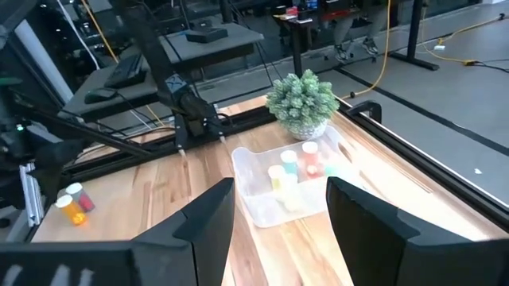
The arm's lateral step to align the jaws with the white round cap at [310, 146] is 8cm to the right.
Counting only the direction the gripper points, the white round cap at [310, 146] is ahead of the jaw tips by 34cm.
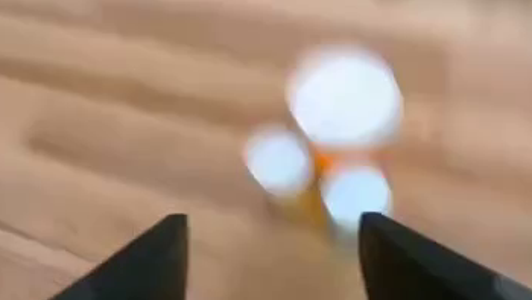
The arm's lateral step to align the jaws with the small bottle at [356, 194] is 4cm to the right.
Counting only the direction the gripper points, the small bottle at [356, 194] is ahead of the jaw tips by 9cm.
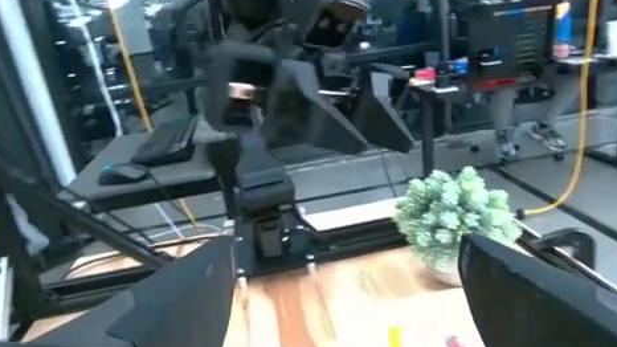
The arm's lateral step to align the jaws with the green plant at [449, 208] is 15cm to the right.
Counting only the direction the gripper points, the green plant at [449, 208] is ahead of the jaw tips by 38cm.
